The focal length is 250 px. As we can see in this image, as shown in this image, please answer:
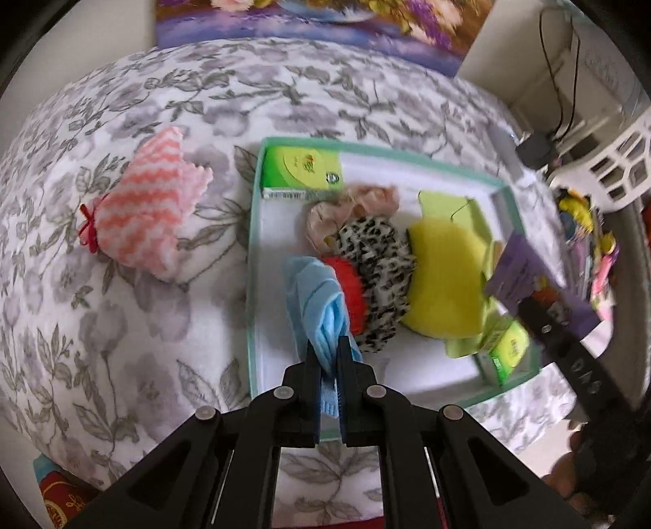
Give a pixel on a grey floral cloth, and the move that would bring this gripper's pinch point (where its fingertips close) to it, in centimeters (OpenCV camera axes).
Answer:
(122, 326), offset (-16.8, 0.4, 2.4)

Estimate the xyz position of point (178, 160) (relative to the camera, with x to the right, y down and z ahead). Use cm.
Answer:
(-12.4, -10.2, 16.9)

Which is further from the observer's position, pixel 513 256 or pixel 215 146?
pixel 215 146

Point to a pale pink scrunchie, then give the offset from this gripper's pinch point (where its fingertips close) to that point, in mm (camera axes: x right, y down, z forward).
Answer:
[358,204], offset (26, -93, 54)

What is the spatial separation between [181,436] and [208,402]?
12.9 cm

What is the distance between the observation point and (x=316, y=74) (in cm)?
25.6

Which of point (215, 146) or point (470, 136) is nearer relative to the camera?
point (215, 146)

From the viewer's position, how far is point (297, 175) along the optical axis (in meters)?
0.18

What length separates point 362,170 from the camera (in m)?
0.23

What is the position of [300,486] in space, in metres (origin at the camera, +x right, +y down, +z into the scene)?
(-0.019, 0.170, 0.151)

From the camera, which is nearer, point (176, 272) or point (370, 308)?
point (370, 308)

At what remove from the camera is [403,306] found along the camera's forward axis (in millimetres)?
161

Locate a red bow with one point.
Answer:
(90, 234)

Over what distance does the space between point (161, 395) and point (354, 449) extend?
16.0 centimetres

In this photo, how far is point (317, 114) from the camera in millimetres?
237

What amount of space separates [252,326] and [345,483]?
0.15 m

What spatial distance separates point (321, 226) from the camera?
18.3 cm

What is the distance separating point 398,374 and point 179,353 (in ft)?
0.58

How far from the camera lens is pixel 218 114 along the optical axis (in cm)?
21.5

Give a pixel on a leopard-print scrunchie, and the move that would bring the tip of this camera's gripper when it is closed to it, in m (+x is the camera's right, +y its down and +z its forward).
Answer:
[379,277], offset (0.034, -0.036, 0.022)

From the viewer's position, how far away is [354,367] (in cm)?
9.1
